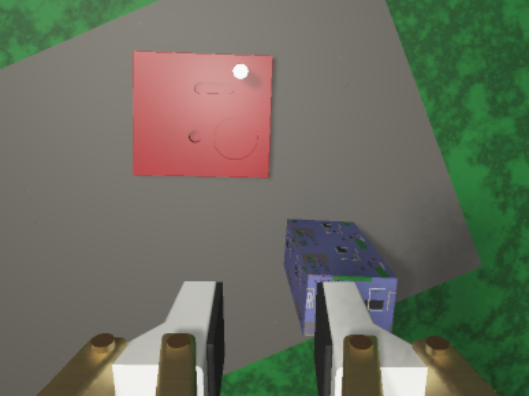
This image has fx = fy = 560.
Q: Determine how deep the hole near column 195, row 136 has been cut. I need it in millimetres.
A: 10
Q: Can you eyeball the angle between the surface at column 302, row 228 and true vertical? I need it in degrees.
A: 0
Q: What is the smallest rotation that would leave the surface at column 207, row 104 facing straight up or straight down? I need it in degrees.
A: 0
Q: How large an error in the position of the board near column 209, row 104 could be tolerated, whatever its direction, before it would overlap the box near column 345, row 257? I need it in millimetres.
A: 47
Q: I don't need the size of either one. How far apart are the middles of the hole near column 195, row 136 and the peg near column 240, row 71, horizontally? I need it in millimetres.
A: 72
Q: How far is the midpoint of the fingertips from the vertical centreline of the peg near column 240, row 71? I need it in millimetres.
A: 57
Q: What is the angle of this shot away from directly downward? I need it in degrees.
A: 14
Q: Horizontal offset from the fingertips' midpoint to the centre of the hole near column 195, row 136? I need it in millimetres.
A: 41
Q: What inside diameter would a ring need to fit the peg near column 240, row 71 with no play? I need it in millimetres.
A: 12
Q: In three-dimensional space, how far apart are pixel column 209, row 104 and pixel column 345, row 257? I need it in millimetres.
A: 182
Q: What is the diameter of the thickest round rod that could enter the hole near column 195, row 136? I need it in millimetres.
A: 12
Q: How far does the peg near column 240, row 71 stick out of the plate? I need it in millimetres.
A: 47
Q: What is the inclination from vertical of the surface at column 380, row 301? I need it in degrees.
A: 90
